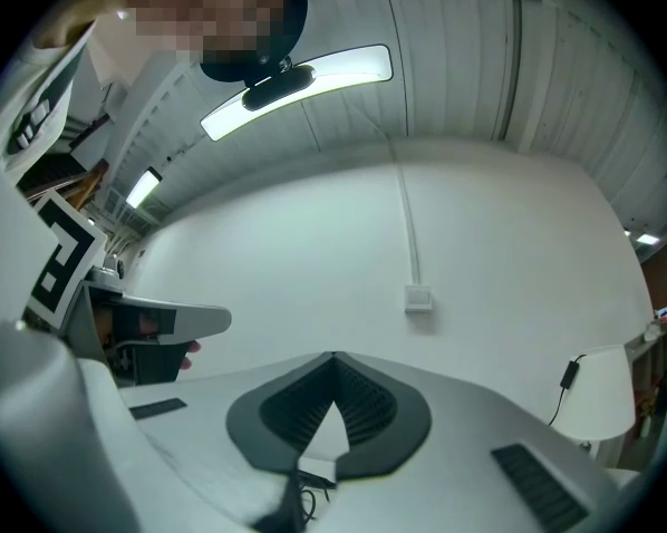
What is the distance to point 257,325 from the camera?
67.6 cm

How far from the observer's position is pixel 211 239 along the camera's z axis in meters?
1.12

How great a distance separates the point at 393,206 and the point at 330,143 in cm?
87.7

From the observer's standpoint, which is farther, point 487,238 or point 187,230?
point 187,230

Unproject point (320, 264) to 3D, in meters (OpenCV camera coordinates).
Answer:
(-0.055, -0.007, 0.718)

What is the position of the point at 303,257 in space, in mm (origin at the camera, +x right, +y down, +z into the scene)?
(-136, -43, 764)

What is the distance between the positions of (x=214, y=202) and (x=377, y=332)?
183.4cm

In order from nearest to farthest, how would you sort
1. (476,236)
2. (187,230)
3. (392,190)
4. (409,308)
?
1. (409,308)
2. (476,236)
3. (392,190)
4. (187,230)

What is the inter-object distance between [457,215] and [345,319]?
65.6 cm

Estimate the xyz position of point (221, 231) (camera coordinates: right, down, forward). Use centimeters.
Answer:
(-84.2, -26.5, 111.6)

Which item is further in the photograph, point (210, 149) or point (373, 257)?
point (210, 149)

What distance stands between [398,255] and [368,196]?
37.9 centimetres

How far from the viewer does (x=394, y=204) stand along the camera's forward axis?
75.3cm

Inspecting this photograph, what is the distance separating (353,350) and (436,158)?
113.2 centimetres

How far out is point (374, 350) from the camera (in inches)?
20.00

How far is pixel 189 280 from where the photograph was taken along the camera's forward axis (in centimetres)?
99.6

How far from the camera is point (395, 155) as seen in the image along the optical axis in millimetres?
936

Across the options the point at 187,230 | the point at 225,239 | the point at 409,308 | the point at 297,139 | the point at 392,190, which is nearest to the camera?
the point at 409,308

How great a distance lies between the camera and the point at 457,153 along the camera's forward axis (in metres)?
0.81

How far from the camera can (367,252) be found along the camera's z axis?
67.8 cm

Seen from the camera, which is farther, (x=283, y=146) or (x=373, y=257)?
(x=283, y=146)

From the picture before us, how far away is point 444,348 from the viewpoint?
0.45m

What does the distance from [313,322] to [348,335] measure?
0.14 m
